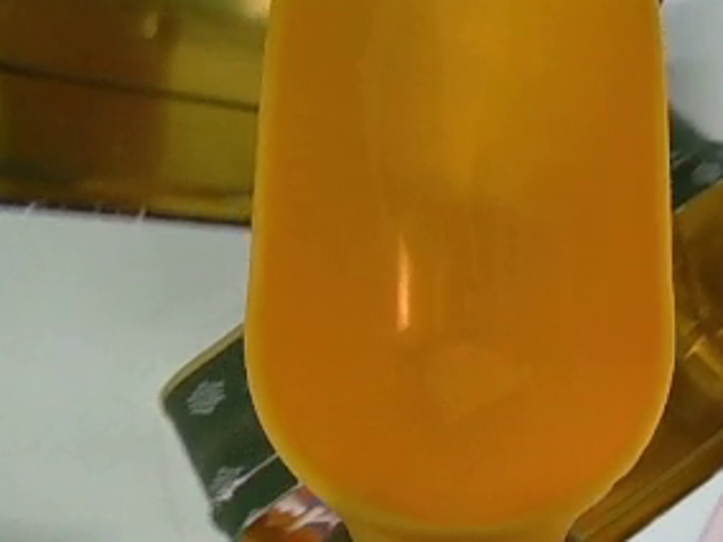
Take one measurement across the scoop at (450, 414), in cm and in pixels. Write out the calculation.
True size ≈ 5.1 cm
Opposite edges: (260, 414), (658, 414)
Size in the image = 658 − 260 = 398 px
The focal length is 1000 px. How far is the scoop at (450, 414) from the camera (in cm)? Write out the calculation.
Depth = focal length × true size / size in the image = 1000 × 5.1 / 398 = 12.8 cm
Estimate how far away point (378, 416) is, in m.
0.124
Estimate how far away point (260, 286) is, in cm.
13.1
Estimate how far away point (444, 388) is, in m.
0.123
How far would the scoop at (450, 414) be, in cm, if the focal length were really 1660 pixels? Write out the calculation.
Depth = focal length × true size / size in the image = 1660 × 5.1 / 398 = 21.3 cm
